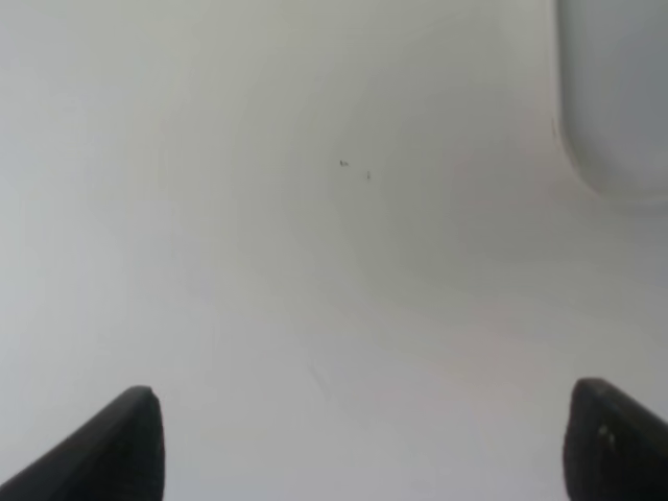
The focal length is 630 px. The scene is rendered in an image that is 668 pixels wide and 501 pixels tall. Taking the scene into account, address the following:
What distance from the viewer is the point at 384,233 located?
204mm

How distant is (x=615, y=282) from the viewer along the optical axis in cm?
22.0

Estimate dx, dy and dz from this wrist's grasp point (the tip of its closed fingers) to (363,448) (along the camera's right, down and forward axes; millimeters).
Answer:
(5, 38, 98)

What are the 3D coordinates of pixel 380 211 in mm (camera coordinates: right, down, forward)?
(13, -14, 202)

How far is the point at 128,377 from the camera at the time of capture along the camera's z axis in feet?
0.661

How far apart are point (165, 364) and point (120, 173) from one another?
6.2 centimetres

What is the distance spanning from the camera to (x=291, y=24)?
0.183m

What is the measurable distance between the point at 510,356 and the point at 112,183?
0.142m

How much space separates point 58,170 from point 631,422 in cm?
15.9

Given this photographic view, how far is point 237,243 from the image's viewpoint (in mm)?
198

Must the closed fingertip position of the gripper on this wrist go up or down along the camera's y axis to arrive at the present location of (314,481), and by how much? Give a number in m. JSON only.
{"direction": "down", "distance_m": 0.049}

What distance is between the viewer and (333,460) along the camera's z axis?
22.1cm

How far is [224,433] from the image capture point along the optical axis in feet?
0.694

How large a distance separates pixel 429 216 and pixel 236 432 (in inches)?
3.78

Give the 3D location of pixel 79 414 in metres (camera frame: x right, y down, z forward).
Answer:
(-0.082, 0.051, 0.202)

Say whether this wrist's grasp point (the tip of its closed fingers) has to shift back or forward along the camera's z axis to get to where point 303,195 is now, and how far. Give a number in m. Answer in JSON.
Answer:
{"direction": "forward", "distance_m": 0.073}

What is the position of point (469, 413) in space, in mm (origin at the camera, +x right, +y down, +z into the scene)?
(45, 56, 223)

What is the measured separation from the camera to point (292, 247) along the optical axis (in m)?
0.201

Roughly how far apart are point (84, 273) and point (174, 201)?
1.36 inches

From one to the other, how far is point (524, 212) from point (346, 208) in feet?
0.195

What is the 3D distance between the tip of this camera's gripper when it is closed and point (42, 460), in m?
0.056

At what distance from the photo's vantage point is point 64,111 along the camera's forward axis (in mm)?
179
